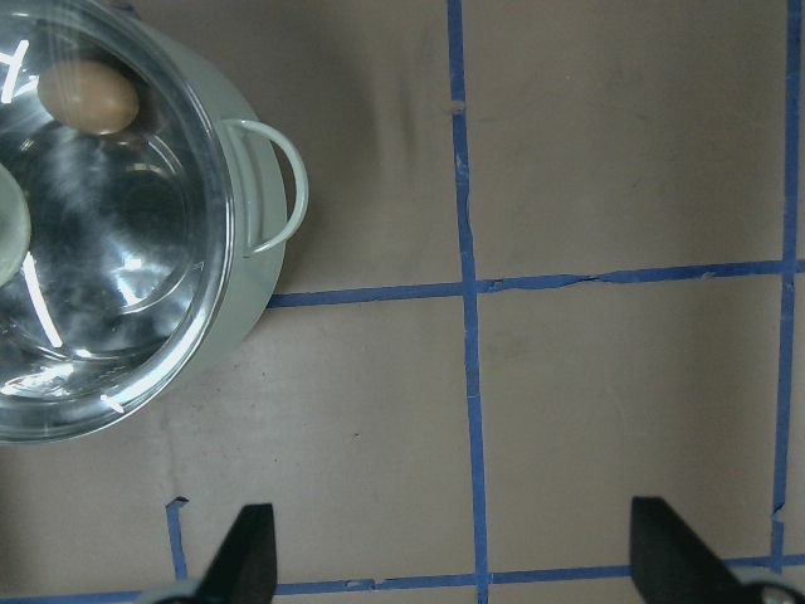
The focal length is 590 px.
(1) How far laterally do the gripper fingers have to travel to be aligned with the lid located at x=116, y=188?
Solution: 20.5 centimetres left or so.
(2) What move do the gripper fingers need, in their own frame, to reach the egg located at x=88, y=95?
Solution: Go 20.3 centimetres left, 16.0 centimetres up and 20.8 centimetres forward.
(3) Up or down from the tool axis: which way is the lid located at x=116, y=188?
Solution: In the gripper's frame, the vertical direction toward the lid located at x=116, y=188 is up.
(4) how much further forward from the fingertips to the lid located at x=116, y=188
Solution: 24.1 centimetres forward.
